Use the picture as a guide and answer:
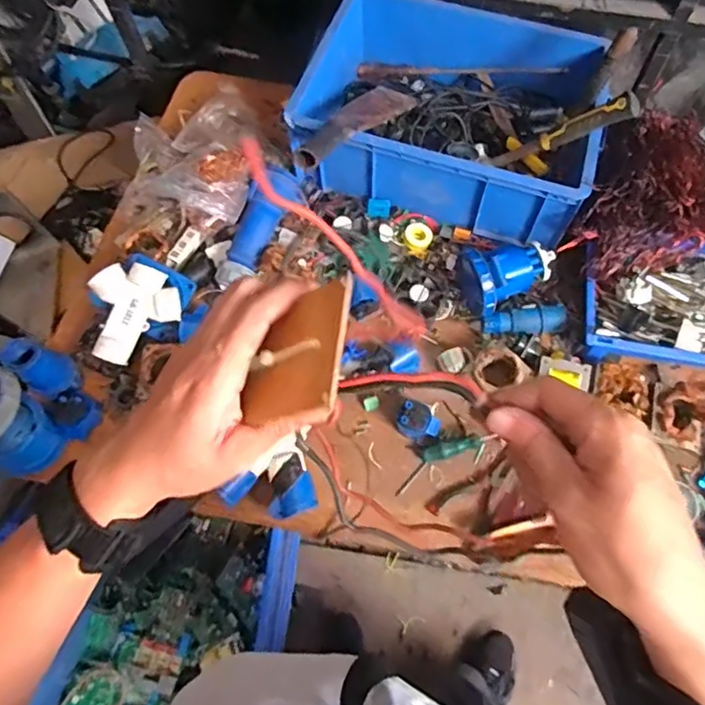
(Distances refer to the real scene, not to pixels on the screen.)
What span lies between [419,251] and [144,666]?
1028mm

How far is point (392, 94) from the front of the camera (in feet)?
3.285

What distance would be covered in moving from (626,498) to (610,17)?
1.032 m

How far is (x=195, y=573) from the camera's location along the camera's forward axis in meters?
1.340

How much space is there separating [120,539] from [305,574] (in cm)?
120.2

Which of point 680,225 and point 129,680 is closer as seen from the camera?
point 680,225

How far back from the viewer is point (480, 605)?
4.817 feet

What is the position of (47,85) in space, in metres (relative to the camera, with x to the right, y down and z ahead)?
(-0.817, -0.726, 1.554)

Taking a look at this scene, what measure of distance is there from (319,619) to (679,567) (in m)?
1.292

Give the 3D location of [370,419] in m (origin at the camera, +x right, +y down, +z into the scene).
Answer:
(0.031, 0.095, 0.890)

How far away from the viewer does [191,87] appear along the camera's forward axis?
1138 mm

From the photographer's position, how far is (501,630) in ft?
4.818

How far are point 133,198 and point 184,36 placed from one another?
1.063 meters

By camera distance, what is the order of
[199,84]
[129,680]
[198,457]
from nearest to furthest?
[198,457] → [199,84] → [129,680]

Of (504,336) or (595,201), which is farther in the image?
(504,336)

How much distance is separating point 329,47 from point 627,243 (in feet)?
1.921

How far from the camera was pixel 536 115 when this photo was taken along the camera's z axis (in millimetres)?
1038

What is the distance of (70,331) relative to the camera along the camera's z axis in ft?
3.139

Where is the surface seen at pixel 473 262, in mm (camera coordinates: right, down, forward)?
(186, -139, 854)

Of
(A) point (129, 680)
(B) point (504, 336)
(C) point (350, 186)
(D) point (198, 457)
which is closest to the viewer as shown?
(D) point (198, 457)

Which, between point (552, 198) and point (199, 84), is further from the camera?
point (199, 84)

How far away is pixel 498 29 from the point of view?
1.020 meters

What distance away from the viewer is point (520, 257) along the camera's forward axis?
87.4 centimetres
